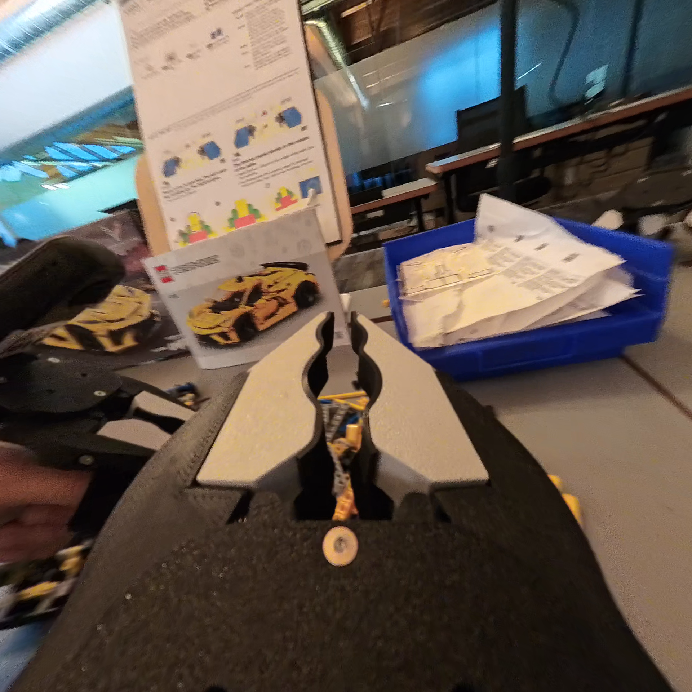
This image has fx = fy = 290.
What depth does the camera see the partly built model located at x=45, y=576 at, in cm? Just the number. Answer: 21.5
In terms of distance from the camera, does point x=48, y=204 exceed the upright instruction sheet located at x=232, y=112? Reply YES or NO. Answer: YES.
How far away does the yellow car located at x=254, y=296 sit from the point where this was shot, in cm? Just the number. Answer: 42.6
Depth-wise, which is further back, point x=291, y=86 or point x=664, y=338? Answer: point x=291, y=86
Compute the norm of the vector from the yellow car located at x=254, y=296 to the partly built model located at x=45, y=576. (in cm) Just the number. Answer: 33.5
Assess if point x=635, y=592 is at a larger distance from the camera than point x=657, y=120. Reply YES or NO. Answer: NO.
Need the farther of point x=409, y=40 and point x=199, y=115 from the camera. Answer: point x=409, y=40
